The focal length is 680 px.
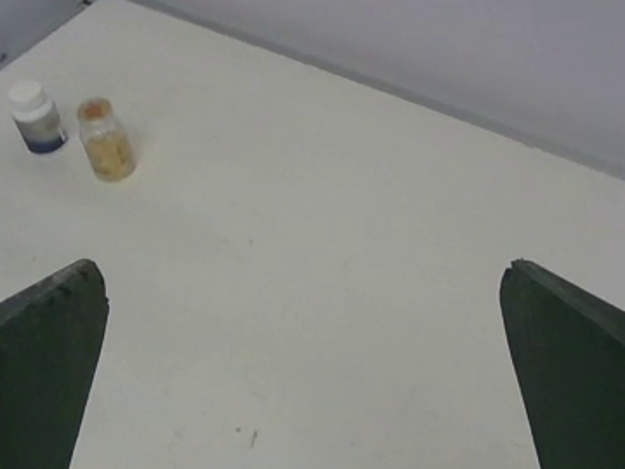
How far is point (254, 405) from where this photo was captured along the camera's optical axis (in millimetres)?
626

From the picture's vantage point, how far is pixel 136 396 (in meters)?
0.635

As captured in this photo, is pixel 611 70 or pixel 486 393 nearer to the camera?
pixel 486 393

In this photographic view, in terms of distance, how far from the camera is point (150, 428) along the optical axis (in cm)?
61.6

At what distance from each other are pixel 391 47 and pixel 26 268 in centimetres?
51.5

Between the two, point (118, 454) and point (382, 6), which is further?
point (382, 6)

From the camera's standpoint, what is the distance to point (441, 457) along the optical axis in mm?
589

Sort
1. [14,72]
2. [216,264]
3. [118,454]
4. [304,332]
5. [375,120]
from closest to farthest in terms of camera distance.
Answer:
[118,454], [304,332], [216,264], [375,120], [14,72]

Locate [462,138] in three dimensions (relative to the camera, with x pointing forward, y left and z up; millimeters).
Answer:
(822, -184, 119)

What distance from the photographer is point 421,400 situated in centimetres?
62.1

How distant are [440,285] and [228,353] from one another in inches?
8.76

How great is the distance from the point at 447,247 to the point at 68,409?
2.050ft

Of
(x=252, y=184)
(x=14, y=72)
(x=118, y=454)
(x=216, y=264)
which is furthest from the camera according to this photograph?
(x=14, y=72)

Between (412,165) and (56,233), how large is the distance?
41.4cm

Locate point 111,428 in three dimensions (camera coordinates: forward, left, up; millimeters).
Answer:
(617, 180, -173)

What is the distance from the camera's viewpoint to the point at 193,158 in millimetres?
818

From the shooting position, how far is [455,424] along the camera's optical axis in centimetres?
60.6

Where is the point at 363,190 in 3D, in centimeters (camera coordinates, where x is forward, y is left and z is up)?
(77.7, -5.9, 5.2)

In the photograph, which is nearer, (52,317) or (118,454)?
(52,317)

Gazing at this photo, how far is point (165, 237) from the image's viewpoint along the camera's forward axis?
2.453 ft

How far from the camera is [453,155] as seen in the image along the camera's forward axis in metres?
0.804

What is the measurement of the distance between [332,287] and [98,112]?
0.325 meters

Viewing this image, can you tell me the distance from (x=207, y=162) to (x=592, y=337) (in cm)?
73.9
